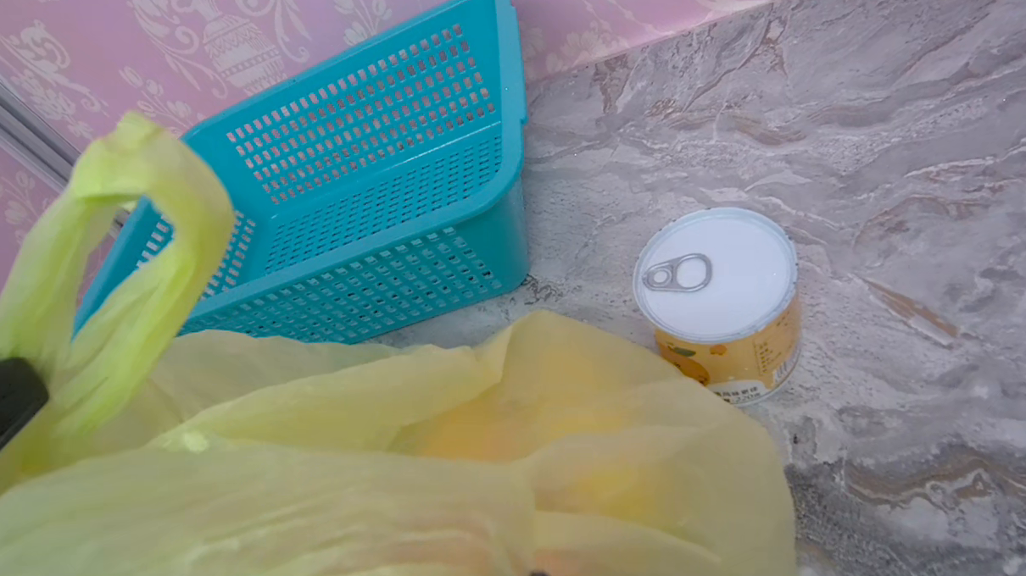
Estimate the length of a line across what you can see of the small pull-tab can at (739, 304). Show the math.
Physical size ≈ 6.8 cm
Opposite edges: (642, 313), (799, 300)
Size in pixels = sqrt((799 - 642)^2 + (313 - 300)^2) = 158 px
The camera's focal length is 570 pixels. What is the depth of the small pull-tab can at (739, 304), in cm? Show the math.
Distance = focal length * physical size / size in pixels = 570 * 6.8 / 158 = 24.5 cm
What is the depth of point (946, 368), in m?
0.266
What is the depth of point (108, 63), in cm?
62.8
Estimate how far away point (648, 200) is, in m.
0.405
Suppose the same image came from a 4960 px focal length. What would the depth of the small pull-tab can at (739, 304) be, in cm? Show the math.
Distance = focal length * physical size / size in pixels = 4960 * 6.8 / 158 = 213.5 cm
